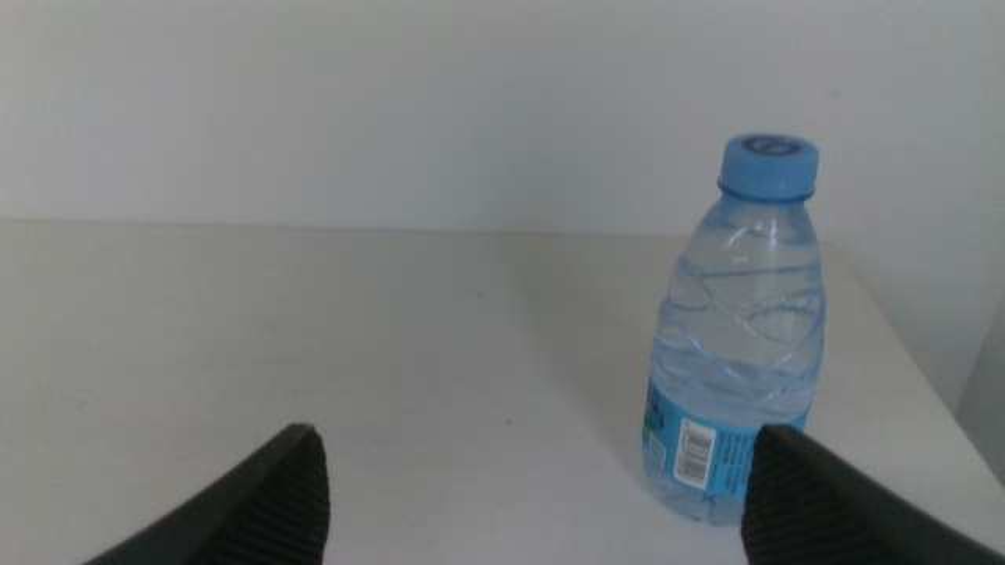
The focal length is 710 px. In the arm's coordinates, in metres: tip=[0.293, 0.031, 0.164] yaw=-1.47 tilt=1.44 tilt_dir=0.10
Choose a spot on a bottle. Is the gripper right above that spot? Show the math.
Bottle: at (738, 361)
Where the gripper would land: below the picture
Gap right in the picture ≈ 0.079 m
Gap up in the picture ≈ 0.129 m
Picture right, in the arm's axes = (cos(yaw), sin(yaw)) = (cos(-1.47), sin(-1.47)) = (0.101, -0.995)
Picture up, in the arm's axes = (-sin(yaw), cos(yaw)) = (0.995, 0.101)
Move = gap right · picture right + gap up · picture up = 0.079 · (0.101, -0.995) + 0.129 · (0.995, 0.101) = (0.136, -0.066) m
Goal = tip + move = (0.293, 0.031) + (0.136, -0.066) = (0.429, -0.035) m
Distance to move = √(0.136² + (-0.066)²) = 0.151 m
Lined up (within 0.02 m)? 0.151 ≥ 0.02, so no
